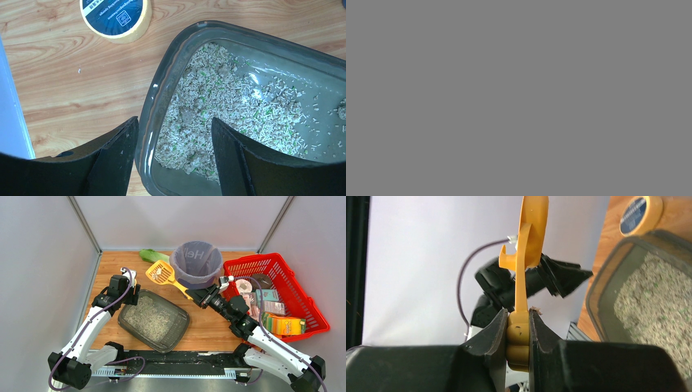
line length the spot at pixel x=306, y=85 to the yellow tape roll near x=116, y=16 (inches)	12.6
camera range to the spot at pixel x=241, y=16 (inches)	11.3
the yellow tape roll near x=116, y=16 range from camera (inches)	10.4
